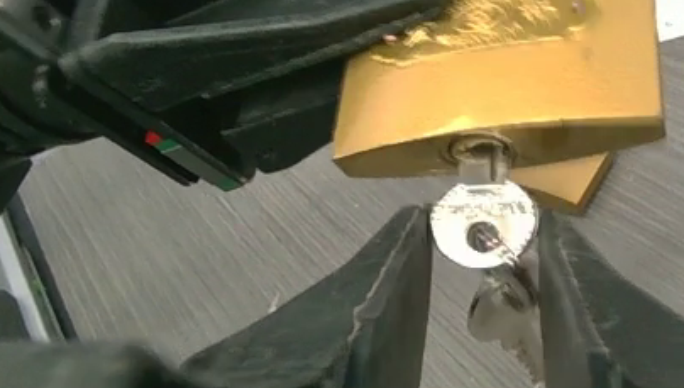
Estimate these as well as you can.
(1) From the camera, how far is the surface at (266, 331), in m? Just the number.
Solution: 0.090
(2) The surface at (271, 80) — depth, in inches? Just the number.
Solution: 7.1
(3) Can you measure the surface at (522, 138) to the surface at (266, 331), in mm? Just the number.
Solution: 65
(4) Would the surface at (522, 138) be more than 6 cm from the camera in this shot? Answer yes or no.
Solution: Yes.
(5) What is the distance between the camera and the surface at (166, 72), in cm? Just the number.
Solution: 16.9
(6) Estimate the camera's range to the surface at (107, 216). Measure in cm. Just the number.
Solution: 58.0
